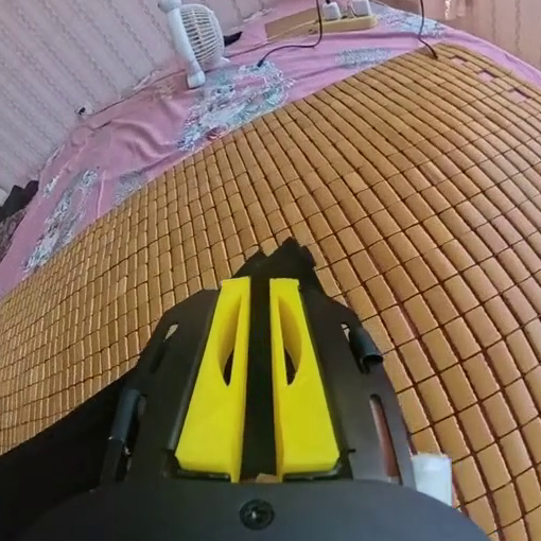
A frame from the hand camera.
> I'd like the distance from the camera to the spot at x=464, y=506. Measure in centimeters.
17.2 centimeters, roughly.
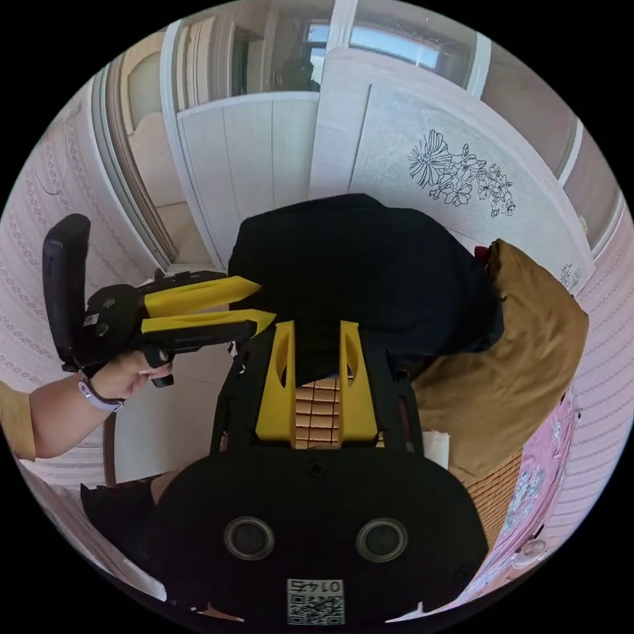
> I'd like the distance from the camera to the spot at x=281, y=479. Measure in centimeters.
4.1 centimeters, roughly.
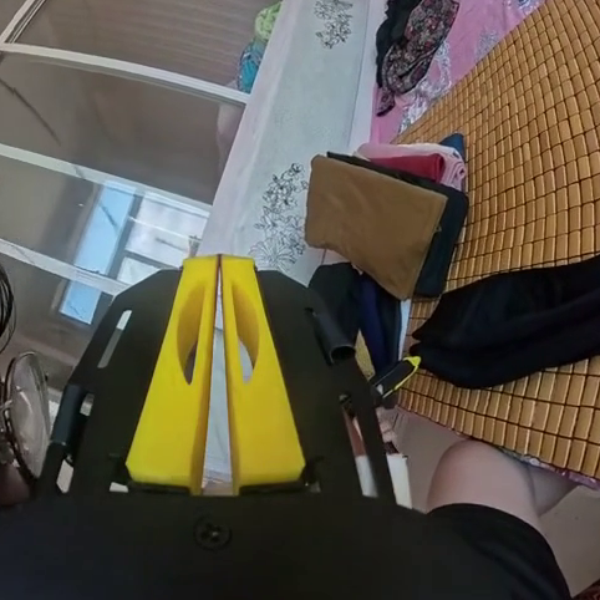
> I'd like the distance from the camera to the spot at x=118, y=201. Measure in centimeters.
124.2 centimeters, roughly.
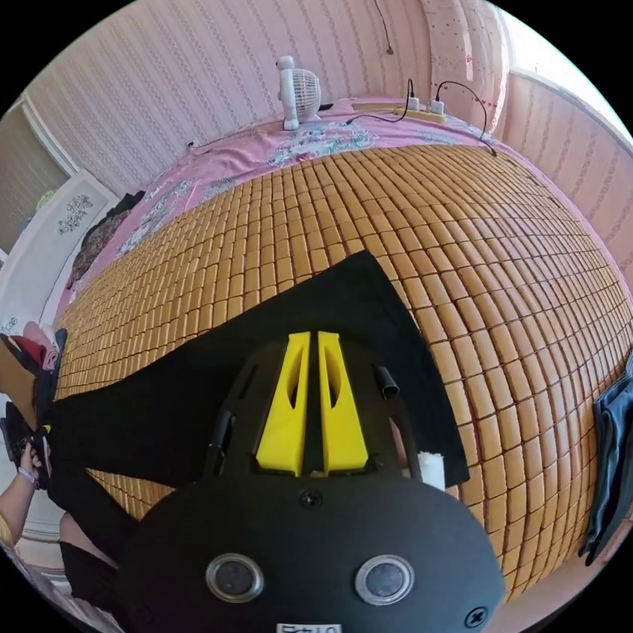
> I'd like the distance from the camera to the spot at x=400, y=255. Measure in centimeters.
24.1 centimeters, roughly.
